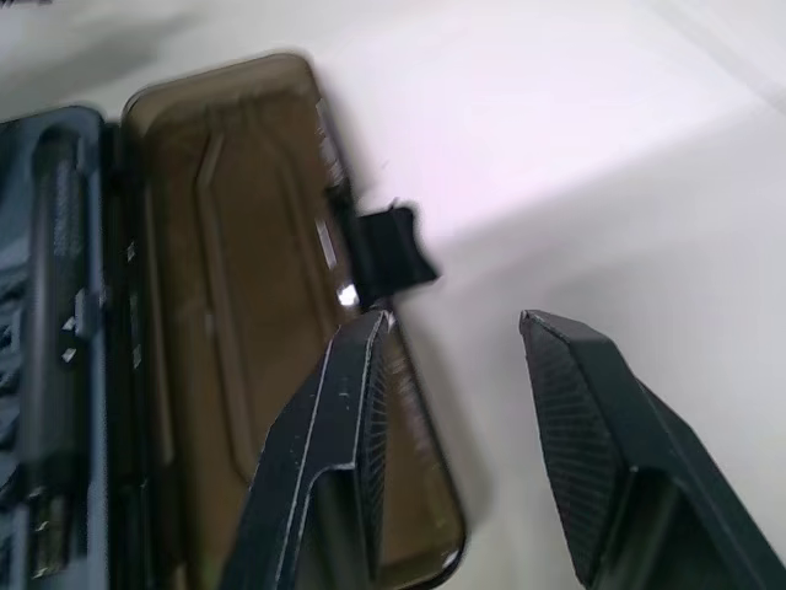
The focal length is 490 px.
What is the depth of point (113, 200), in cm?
18.1
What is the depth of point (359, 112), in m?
0.204
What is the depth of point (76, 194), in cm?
17.2
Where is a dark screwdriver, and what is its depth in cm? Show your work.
Position in the image: (53, 405)
Edges: (25, 352), (85, 352)
Size in the image = 85 - 25 = 60 px
True size ≈ 1.7 cm
Distance from the camera = focal length × true size / size in the image = 490 × 1.7 / 60 = 13.9 cm
